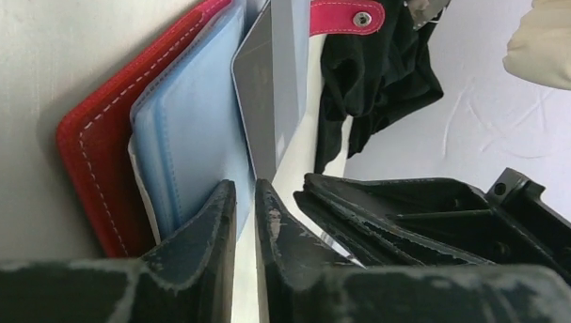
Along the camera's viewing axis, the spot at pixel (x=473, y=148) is 62.0 cm out.
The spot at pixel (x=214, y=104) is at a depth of 11.6 cm.
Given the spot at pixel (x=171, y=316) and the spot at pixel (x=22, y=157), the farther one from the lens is the spot at pixel (x=22, y=157).
